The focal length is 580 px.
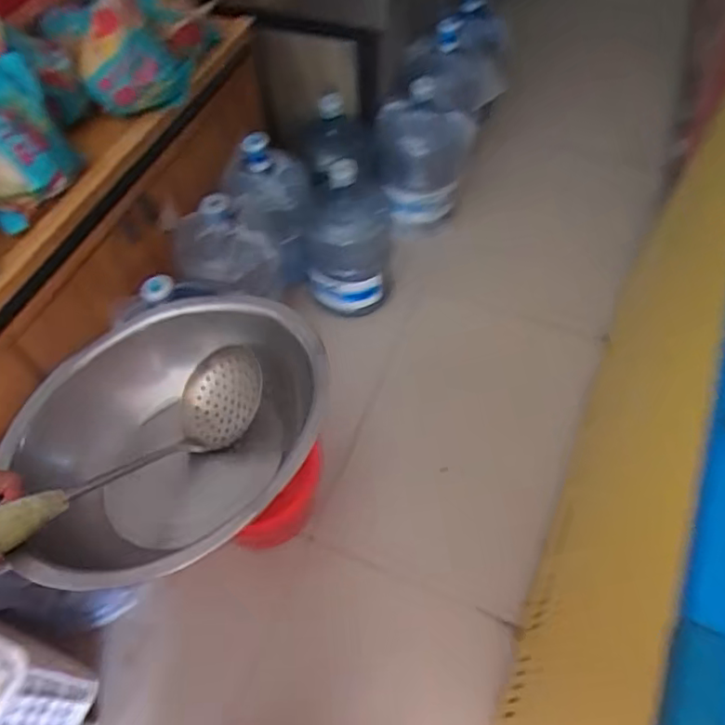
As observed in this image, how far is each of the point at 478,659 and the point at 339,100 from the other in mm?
1398

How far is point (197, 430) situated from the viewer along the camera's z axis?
0.606m

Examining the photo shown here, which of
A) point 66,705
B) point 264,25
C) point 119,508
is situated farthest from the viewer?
point 264,25

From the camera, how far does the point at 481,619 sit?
128.6 centimetres

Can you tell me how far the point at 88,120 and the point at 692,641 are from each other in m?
1.280

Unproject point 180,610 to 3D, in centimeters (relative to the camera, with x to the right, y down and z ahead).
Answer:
(-40.9, 55.4, 131.9)

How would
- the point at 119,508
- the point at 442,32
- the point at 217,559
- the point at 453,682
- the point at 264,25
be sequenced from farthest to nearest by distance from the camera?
the point at 442,32
the point at 264,25
the point at 217,559
the point at 453,682
the point at 119,508

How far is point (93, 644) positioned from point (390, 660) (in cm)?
64.0

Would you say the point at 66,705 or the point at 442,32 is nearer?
the point at 66,705

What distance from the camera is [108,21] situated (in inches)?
43.95

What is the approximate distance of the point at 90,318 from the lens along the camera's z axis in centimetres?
119.8

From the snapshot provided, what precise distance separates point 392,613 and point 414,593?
0.213 ft

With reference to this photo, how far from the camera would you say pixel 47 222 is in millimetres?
1058

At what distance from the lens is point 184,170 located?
51.08 inches

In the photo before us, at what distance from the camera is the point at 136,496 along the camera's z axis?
53.3 cm

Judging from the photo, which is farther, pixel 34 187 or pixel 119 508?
pixel 34 187

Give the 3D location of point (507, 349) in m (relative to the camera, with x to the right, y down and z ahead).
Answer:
(0.399, -0.037, 1.630)

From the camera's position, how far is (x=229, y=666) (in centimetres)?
127.7

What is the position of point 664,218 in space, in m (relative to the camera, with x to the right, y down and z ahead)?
(0.778, -0.373, 1.518)

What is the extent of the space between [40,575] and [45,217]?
82.5cm

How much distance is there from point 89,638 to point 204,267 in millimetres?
847

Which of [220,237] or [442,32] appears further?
[442,32]

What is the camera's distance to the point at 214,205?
1.322 metres
